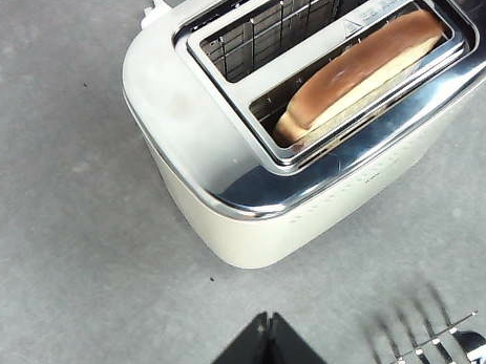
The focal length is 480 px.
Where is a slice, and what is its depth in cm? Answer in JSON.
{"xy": [365, 80], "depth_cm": 25.9}
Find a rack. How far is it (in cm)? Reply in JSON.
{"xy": [439, 358], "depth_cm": 43.3}
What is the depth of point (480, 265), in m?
0.46
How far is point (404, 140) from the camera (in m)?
0.30
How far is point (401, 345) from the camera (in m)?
0.44
